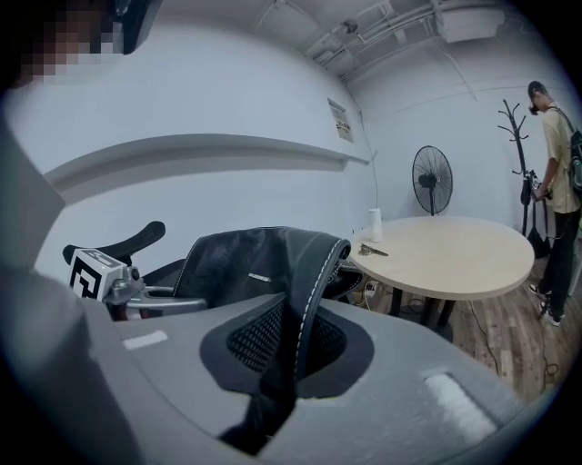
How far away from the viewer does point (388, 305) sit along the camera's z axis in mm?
976

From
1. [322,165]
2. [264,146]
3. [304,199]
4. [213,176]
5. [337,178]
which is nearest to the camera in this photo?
[213,176]

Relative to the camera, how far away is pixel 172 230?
58.5 centimetres

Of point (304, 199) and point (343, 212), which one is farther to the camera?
point (343, 212)

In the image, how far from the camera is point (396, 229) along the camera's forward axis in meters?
0.754

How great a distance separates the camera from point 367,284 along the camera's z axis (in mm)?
1139

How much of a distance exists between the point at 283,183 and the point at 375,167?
5.085 ft

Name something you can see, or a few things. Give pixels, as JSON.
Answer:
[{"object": "fan", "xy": [432, 180]}, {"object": "white-stitched leather strip", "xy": [309, 273]}, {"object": "person", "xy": [558, 182]}]

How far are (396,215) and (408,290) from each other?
5.836 ft

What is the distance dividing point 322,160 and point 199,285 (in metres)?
1.452

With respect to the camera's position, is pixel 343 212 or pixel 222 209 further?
pixel 343 212

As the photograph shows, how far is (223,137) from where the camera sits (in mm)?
617

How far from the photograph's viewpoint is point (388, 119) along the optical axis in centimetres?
135.0

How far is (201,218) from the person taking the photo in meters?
0.679

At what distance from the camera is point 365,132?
165.6cm

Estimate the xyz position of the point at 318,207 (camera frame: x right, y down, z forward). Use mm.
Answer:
(255, -206, 1249)

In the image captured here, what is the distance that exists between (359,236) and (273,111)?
1.022 meters

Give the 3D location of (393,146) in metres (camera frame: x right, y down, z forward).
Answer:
(1.381, -1.127, 1.436)
